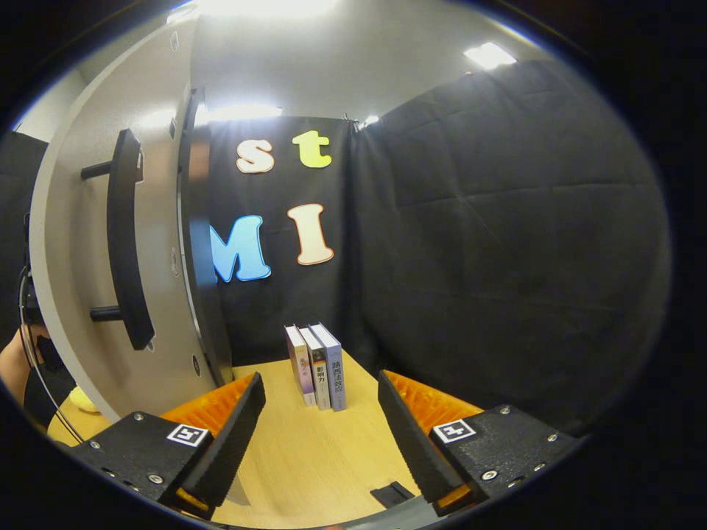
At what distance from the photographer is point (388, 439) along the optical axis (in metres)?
0.408

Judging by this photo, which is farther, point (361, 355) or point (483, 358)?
point (361, 355)

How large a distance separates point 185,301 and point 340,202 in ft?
2.893

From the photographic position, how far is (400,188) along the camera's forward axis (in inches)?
35.78

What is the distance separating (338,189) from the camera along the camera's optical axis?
3.527 ft

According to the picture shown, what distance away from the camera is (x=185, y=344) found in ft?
0.902

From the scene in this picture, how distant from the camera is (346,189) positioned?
3.576 feet

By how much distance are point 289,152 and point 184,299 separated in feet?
3.219

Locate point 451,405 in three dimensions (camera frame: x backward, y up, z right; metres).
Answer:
(-0.092, -0.080, 0.054)

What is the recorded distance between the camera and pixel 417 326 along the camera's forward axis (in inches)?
33.71

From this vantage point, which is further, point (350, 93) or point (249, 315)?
point (350, 93)

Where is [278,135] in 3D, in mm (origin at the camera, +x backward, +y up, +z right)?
(-994, 766, -356)

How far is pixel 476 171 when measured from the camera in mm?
642

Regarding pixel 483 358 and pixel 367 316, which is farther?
pixel 367 316

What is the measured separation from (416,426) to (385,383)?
0.053 m

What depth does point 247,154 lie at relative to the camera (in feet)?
3.020

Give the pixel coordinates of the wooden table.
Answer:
(303,457)

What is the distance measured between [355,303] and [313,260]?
299mm
